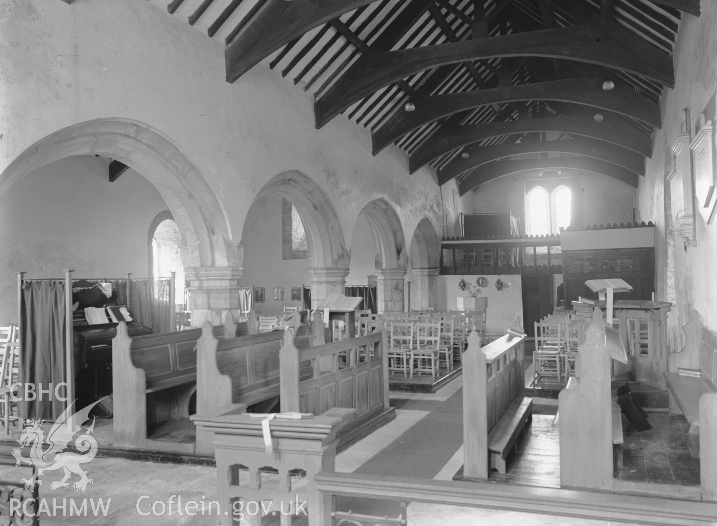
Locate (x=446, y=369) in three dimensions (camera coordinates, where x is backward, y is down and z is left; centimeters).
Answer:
(-945, 166, -138)

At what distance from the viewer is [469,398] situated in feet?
13.8

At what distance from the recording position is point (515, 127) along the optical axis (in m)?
13.2

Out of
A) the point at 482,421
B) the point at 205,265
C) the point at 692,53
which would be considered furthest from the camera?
the point at 205,265

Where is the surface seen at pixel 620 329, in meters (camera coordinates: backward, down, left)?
(-6.74, 0.74, -2.93)

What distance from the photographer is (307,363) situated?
22.7 ft

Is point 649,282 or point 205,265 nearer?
point 205,265

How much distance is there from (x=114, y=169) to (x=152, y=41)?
5.48 meters

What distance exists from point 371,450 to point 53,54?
4632 millimetres

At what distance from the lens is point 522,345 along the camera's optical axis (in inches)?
245

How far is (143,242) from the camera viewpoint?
1226 centimetres

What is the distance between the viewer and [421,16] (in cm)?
1005

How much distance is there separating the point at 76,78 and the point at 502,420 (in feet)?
16.4

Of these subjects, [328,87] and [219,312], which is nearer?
[219,312]

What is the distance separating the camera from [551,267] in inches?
633

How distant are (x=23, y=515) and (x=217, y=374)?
2502 mm

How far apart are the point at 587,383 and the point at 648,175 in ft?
35.8

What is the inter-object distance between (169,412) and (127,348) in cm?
108

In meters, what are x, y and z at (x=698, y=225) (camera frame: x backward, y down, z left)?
(-6.05, -0.37, -3.41)

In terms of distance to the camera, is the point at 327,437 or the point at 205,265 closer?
the point at 327,437

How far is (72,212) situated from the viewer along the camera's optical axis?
10.9m

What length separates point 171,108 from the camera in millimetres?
6980

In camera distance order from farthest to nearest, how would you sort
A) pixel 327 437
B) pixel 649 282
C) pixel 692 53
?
pixel 649 282 → pixel 692 53 → pixel 327 437
